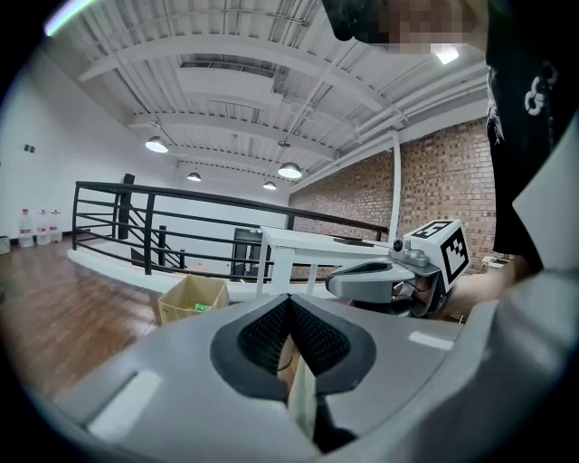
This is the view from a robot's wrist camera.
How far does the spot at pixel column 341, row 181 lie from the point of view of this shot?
Approx. 3.23 m.

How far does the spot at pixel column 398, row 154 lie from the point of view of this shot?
Approx. 1.66 m.

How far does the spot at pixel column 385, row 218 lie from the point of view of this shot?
Approx. 1.99 m.

